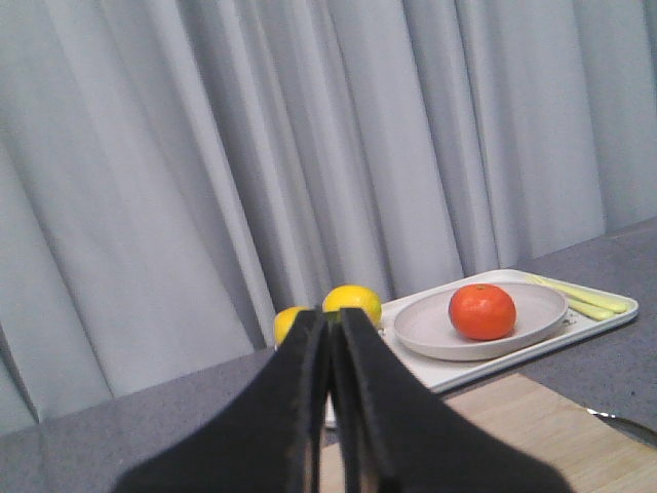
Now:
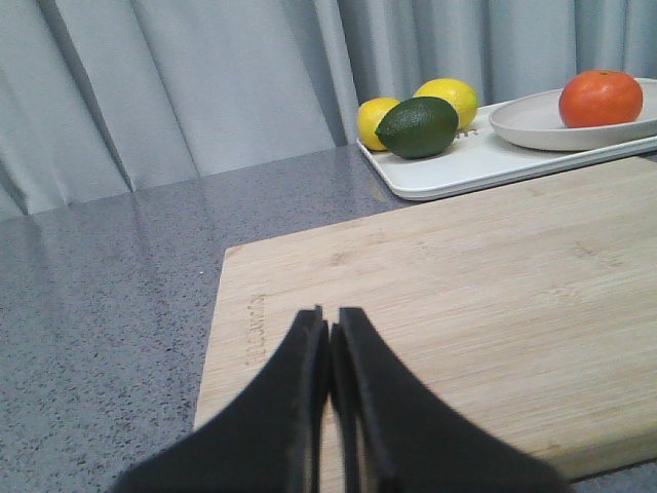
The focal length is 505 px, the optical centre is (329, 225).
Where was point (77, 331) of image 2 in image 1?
out of view
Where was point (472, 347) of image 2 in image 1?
out of view
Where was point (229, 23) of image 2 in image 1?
[147, 249]
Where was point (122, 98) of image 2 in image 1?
[33, 329]
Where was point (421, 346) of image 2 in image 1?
out of view
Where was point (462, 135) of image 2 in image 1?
hidden
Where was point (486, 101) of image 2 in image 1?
[389, 293]
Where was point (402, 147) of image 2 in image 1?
hidden
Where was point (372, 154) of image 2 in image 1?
hidden
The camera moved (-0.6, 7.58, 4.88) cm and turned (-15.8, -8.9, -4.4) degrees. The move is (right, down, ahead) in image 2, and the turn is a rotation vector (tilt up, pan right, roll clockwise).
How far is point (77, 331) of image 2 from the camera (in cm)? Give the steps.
In image 1: out of view, so can't triangulate
Depth by eye ≈ 33.8 cm
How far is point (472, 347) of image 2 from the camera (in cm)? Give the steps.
In image 1: out of view, so can't triangulate
Depth by eye ≈ 22.1 cm
